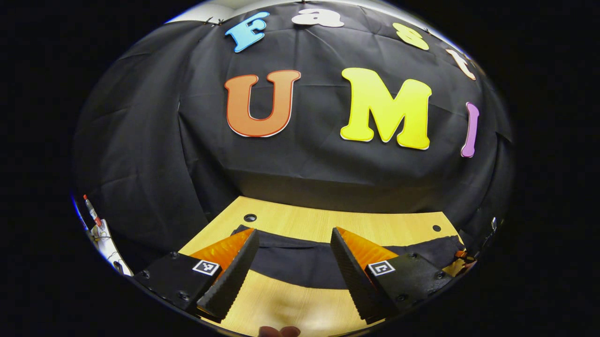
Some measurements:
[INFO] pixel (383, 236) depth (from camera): 0.459 metres.
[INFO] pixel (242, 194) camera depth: 0.694 metres.
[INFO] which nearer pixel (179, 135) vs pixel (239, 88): Pixel (239, 88).
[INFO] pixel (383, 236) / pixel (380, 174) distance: 0.272 metres.
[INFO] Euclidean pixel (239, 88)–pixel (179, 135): 0.401 metres.
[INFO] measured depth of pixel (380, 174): 0.486 metres.
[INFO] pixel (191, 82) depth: 0.460 metres.
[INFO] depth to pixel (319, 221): 0.566 metres.
